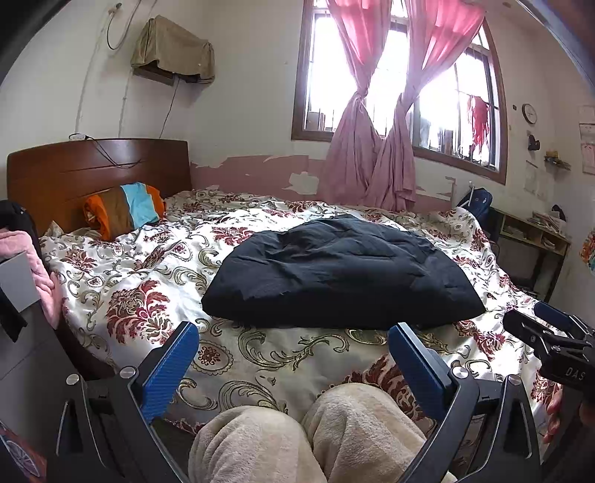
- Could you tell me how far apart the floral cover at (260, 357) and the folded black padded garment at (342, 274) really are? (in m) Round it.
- 0.18 m
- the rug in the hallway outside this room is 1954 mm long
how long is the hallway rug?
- the hallway rug is 1954 mm long.
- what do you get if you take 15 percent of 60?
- it comes to 9
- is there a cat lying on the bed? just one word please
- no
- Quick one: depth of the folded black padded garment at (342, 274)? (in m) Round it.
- 0.35 m
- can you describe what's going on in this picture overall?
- it's a bedroom with a big bed under a patterned cover, and a dark puffy item is laid out on top of it. there's a bright window with curtains behind the bed, and gripper arms with blue pads stick in from the bottom. someone's knees in fuzzy beige fabric are visible at the bottom too.
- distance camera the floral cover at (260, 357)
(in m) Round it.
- 0.32 m
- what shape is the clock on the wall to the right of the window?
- round
